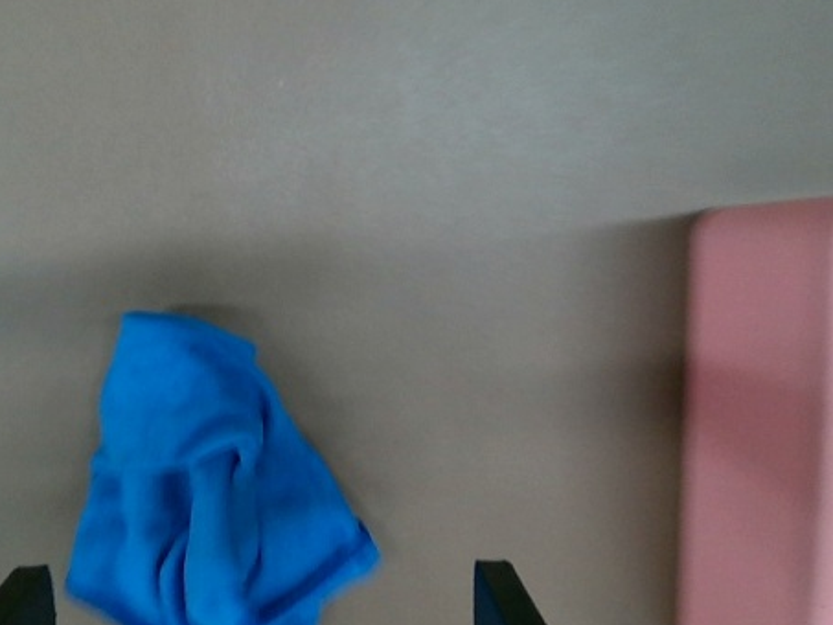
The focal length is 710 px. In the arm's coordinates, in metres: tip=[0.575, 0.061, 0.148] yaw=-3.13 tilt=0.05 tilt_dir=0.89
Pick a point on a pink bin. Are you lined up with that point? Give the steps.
Pink bin: pixel (787, 563)
Going straight down, the gripper lands at: (289, 430)
Error right in the image ~ 0.165 m
Error up in the image ~ -0.033 m
Image right, in the arm's axes = (cos(yaw), sin(yaw)) = (cos(-3.13), sin(-3.13)) = (-1.000, -0.012)
Image up, in the arm's axes = (-sin(yaw), cos(yaw)) = (0.012, -1.000)
Move = error right * image right + error up * image up = 0.165 * (-1.000, -0.012) + (-0.033) * (0.012, -1.000) = (-0.165, 0.031) m
Goal = tip + move = (0.575, 0.061) + (-0.165, 0.031) = (0.410, 0.092) m
Distance to move = sqrt((-0.165)**2 + 0.031**2) = 0.168 m
Lined up (within 0.02 m)? 0.168 >= 0.02, so no
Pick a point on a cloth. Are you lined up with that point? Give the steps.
Cloth: pixel (219, 539)
Going straight down, the gripper lands at: (289, 430)
Error right in the image ~ -0.022 m
Error up in the image ~ -0.029 m
Image right, in the arm's axes = (cos(yaw), sin(yaw)) = (cos(-3.13), sin(-3.13)) = (-1.000, -0.012)
Image up, in the arm's axes = (-sin(yaw), cos(yaw)) = (0.012, -1.000)
Move = error right * image right + error up * image up = -0.022 * (-1.000, -0.012) + (-0.029) * (0.012, -1.000) = (0.022, 0.029) m
Goal = tip + move = (0.575, 0.061) + (0.022, 0.029) = (0.597, 0.090) m
Distance to move = sqrt(0.022**2 + 0.029**2) = 0.036 m
Lined up (within 0.02 m)? 0.036 >= 0.02, so no
